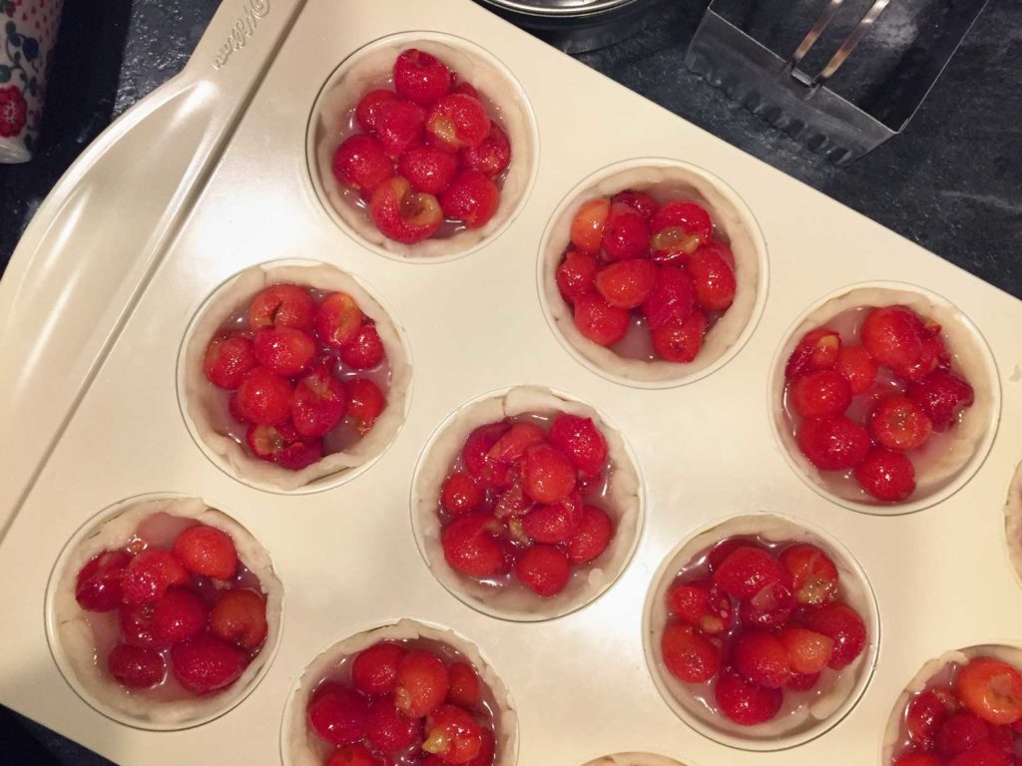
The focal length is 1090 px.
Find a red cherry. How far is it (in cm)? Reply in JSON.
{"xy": [750, 572], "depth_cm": 32.9}
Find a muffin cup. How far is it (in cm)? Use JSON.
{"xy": [83, 640], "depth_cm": 33.6}
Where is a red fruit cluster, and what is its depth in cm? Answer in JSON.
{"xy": [759, 625], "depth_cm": 33.8}
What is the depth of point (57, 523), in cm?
33.4
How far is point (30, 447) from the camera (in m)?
0.333
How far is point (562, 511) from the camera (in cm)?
33.1
